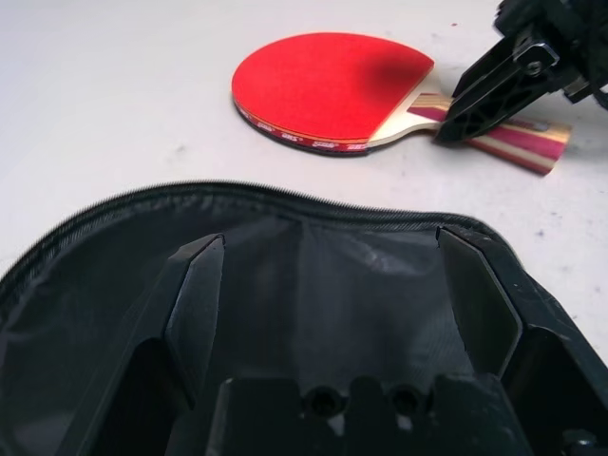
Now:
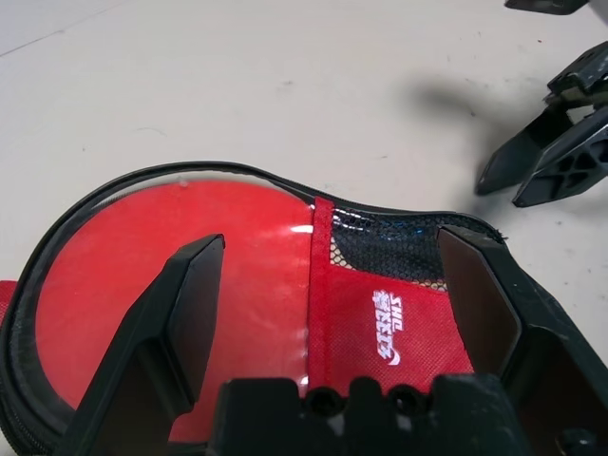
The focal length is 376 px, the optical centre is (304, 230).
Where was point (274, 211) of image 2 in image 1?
hidden
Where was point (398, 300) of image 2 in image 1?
hidden
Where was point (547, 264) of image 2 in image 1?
hidden
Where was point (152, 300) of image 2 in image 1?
on the gripper
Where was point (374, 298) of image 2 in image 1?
hidden
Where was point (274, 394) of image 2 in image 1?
on the gripper
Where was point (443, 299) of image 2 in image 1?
hidden
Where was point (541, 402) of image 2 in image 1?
on the gripper
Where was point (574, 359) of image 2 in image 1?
on the gripper
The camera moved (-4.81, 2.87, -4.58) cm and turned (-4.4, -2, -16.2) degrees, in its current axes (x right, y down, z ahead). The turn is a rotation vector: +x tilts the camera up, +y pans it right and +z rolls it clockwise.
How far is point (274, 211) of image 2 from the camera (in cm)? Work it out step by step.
In image 1: hidden, so can't triangulate
Depth ≈ 22.2 cm
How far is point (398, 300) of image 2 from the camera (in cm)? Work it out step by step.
In image 1: hidden, so can't triangulate
Depth ≈ 19.7 cm
